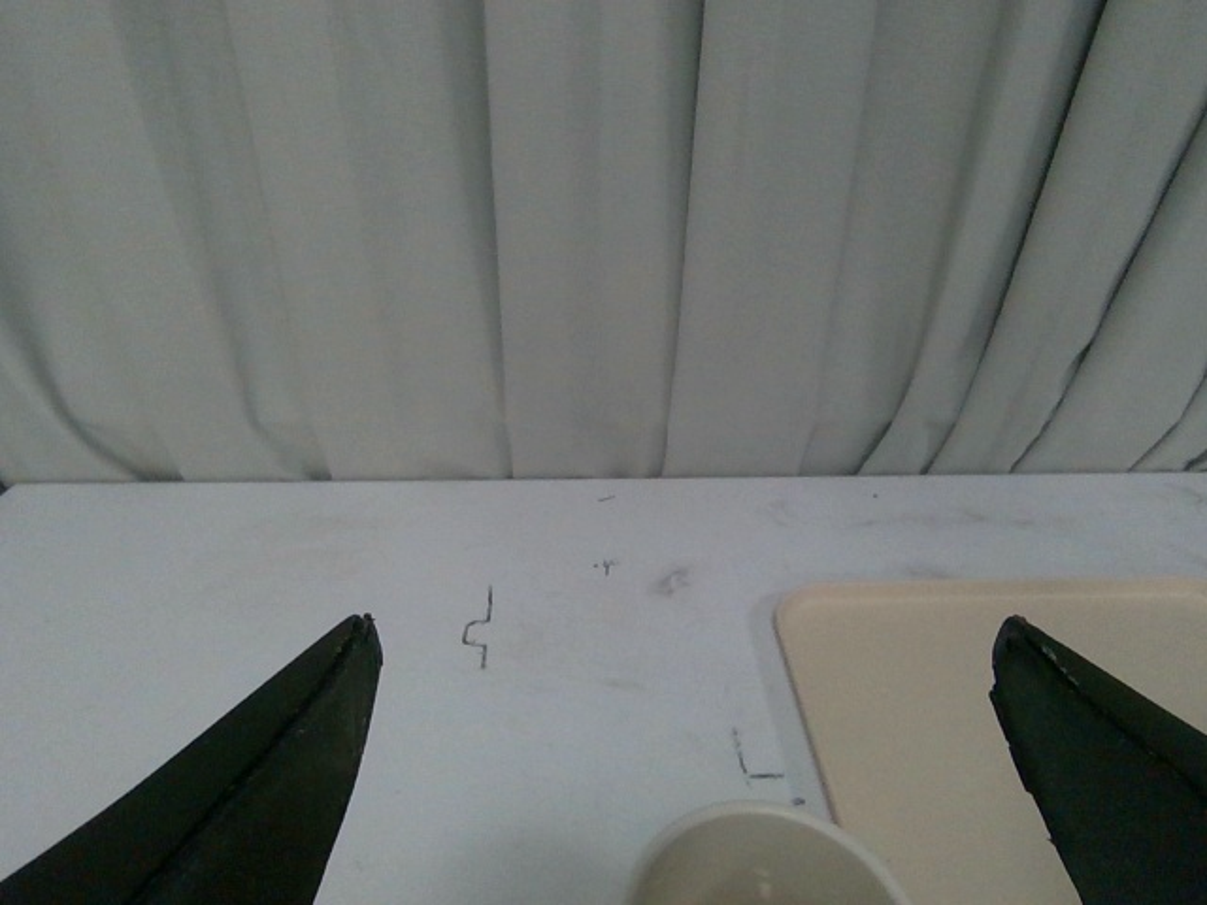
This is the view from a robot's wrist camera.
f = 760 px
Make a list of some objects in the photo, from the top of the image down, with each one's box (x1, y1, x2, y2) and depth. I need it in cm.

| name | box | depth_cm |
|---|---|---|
| white curtain | [0, 0, 1207, 483] | 48.2 |
| white cup | [626, 801, 909, 905] | 26.8 |

